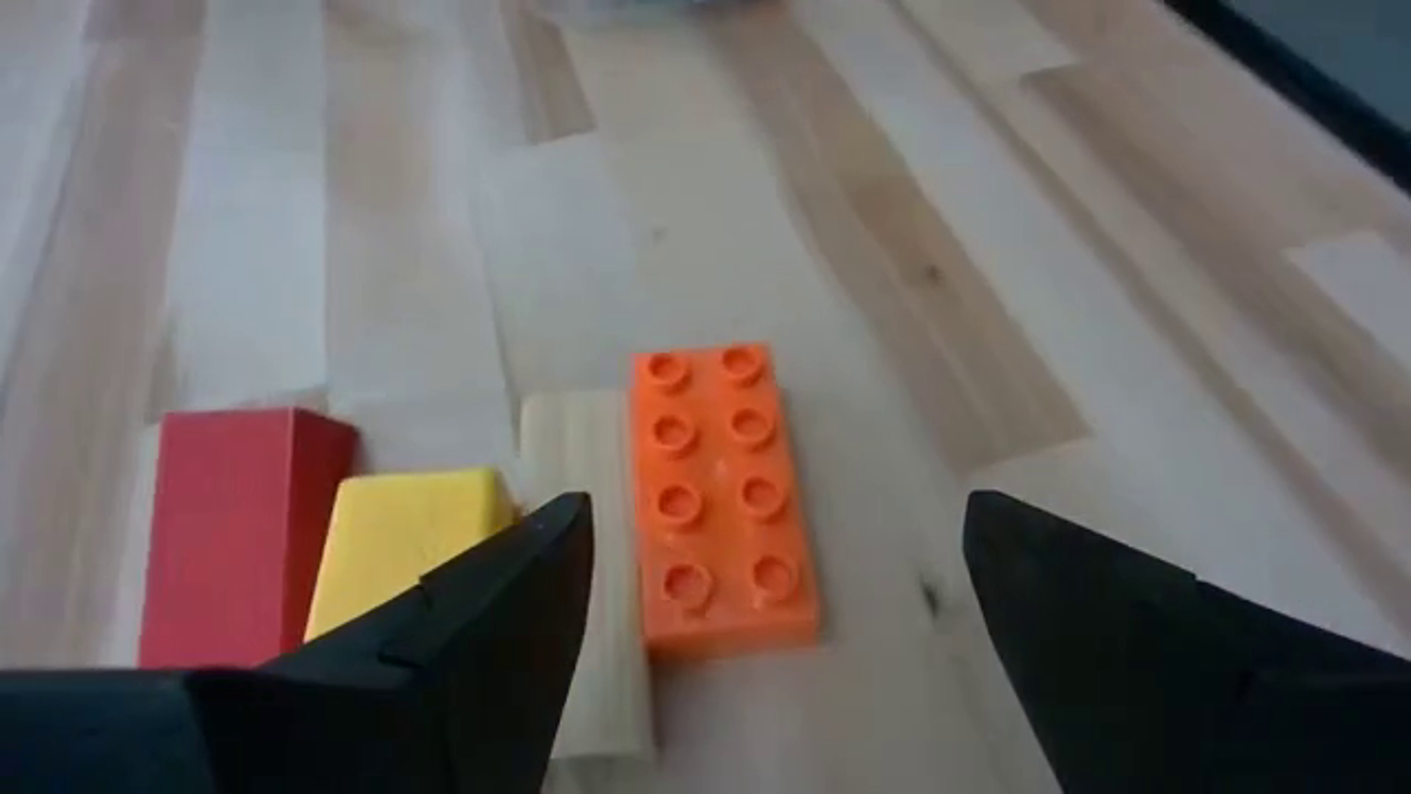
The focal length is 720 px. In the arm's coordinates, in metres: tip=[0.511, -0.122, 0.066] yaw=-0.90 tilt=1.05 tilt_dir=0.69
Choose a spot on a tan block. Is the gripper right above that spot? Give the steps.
Tan block: pixel (616, 601)
Spot straight below the gripper: (774, 600)
Gap right in the image ~ -0.032 m
Gap up in the image ~ 0.008 m
Image right, in the arm's axes = (cos(yaw), sin(yaw)) = (cos(-0.90), sin(-0.90)) = (0.622, -0.783)
Image up, in the arm's axes = (-sin(yaw), cos(yaw)) = (0.783, 0.622)
Move = gap right * image right + gap up * image up = -0.032 * (0.622, -0.783) + 0.008 * (0.783, 0.622) = (-0.014, 0.030) m
Target = tip + move = (0.511, -0.122) + (-0.014, 0.030) = (0.497, -0.092) m
Distance to move = sqrt((-0.014)**2 + 0.030**2) = 0.033 m
Lined up (within 0.02 m)? 0.033 >= 0.02, so no
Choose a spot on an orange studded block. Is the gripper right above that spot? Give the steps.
Orange studded block: pixel (717, 497)
Spot straight below the gripper: (774, 600)
Gap right in the image ~ -0.010 m
Gap up in the image ~ 0.019 m
Image right, in the arm's axes = (cos(yaw), sin(yaw)) = (cos(-0.90), sin(-0.90)) = (0.622, -0.783)
Image up, in the arm's axes = (-sin(yaw), cos(yaw)) = (0.783, 0.622)
Move = gap right * image right + gap up * image up = -0.010 * (0.622, -0.783) + 0.019 * (0.783, 0.622) = (0.009, 0.020) m
Target = tip + move = (0.511, -0.122) + (0.009, 0.020) = (0.520, -0.102) m
Distance to move = sqrt(0.009**2 + 0.020**2) = 0.022 m
Lined up (within 0.02 m)? 0.022 >= 0.02, so no
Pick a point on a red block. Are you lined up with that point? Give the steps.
Red block: pixel (239, 530)
Spot straight below the gripper: (774, 600)
Gap right in the image ~ -0.100 m
Gap up in the image ~ 0.011 m
Image right, in the arm's axes = (cos(yaw), sin(yaw)) = (cos(-0.90), sin(-0.90)) = (0.622, -0.783)
Image up, in the arm's axes = (-sin(yaw), cos(yaw)) = (0.783, 0.622)
Move = gap right * image right + gap up * image up = -0.100 * (0.622, -0.783) + 0.011 * (0.783, 0.622) = (-0.054, 0.085) m
Target = tip + move = (0.511, -0.122) + (-0.054, 0.085) = (0.457, -0.037) m
Distance to move = sqrt((-0.054)**2 + 0.085**2) = 0.101 m
Lined up (within 0.02 m)? 0.101 >= 0.02, so no
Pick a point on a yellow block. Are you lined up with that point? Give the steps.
Yellow block: pixel (408, 550)
Spot straight below the gripper: (774, 600)
Gap right in the image ~ -0.063 m
Gap up in the image ~ 0.004 m
Image right, in the arm's axes = (cos(yaw), sin(yaw)) = (cos(-0.90), sin(-0.90)) = (0.622, -0.783)
Image up, in the arm's axes = (-sin(yaw), cos(yaw)) = (0.783, 0.622)
Move = gap right * image right + gap up * image up = -0.063 * (0.622, -0.783) + 0.004 * (0.783, 0.622) = (-0.036, 0.052) m
Target = tip + move = (0.511, -0.122) + (-0.036, 0.052) = (0.475, -0.070) m
Distance to move = sqrt((-0.036)**2 + 0.052**2) = 0.063 m
Lined up (within 0.02 m)? 0.063 >= 0.02, so no
